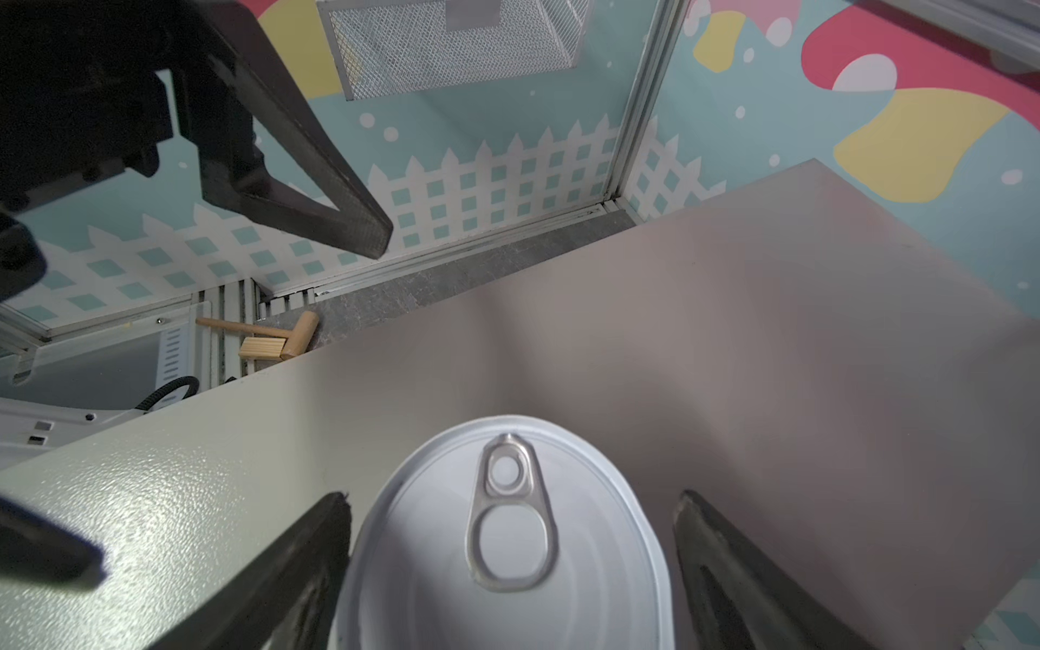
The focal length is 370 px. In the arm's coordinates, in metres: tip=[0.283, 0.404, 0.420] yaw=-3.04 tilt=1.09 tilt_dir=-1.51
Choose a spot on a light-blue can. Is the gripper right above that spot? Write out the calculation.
Light-blue can: pixel (507, 540)
Where the gripper would land: (507, 518)
Gap right in the picture ≈ -0.001 m
Gap up in the picture ≈ -0.005 m
Picture right, in the arm's axes = (cos(yaw), sin(yaw)) = (cos(-3.04), sin(-3.04)) = (-0.995, -0.101)
Picture up, in the arm's axes = (-sin(yaw), cos(yaw)) = (0.101, -0.995)
Move = gap right × picture right + gap up × picture up = -0.001 × (-0.995, -0.101) + (-0.005) × (0.101, -0.995) = (0.000, 0.005) m
Goal = tip + move = (0.283, 0.404) + (0.000, 0.005) = (0.283, 0.409) m
Length of the move = √(0.000² + 0.005²) = 0.005 m
Lined up (within 0.02 m)? 0.005 < 0.02, so yes
